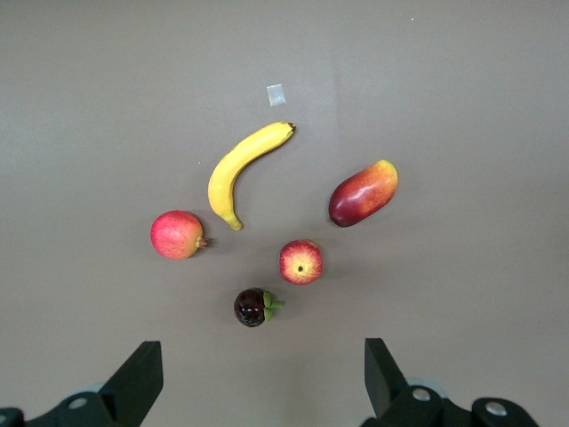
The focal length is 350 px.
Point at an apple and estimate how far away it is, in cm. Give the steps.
Position in the image: (300, 257)
Endpoints: (300, 239), (300, 284)
Span in pixels = 284 - 239 = 45 px
Physical span ≈ 6.8 cm
Distance from the camera = focal length · physical span / span in pixels = 350 · 6.8 / 45 = 52.9 cm
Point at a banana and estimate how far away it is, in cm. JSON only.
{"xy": [276, 133], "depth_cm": 51.8}
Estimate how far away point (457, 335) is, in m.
0.592
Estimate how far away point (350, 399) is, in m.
0.626
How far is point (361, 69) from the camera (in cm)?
52.1
